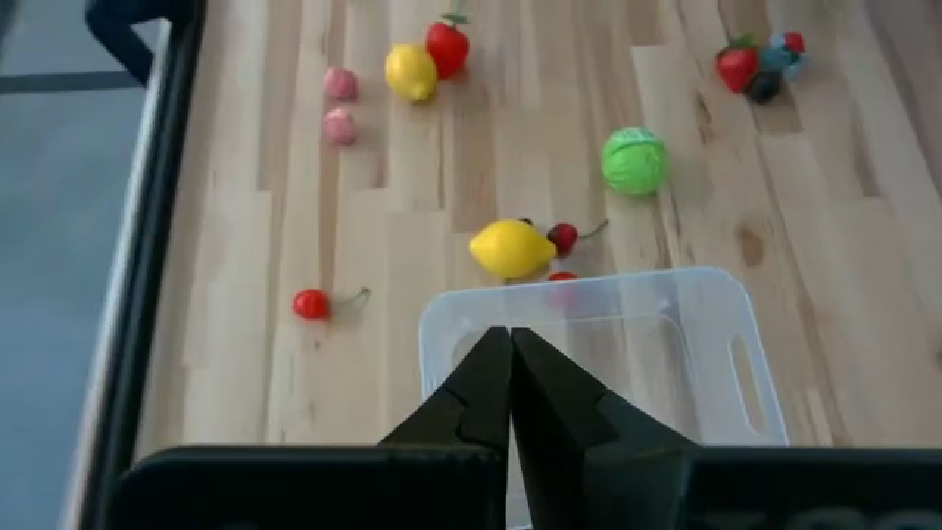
Measuring each object's horizontal distance from the right edge of the image, which is closer, the lone cherry @ (311, 304) or the green ball?
The green ball.

Rotate the picture so its right edge becomes the top. Is the green ball now above or below the strawberry @ (445, 46)?
Above.

Which of the two gets the smaller horizontal pixel coordinate, the lone cherry @ (311, 304) or the lemon?
The lone cherry.

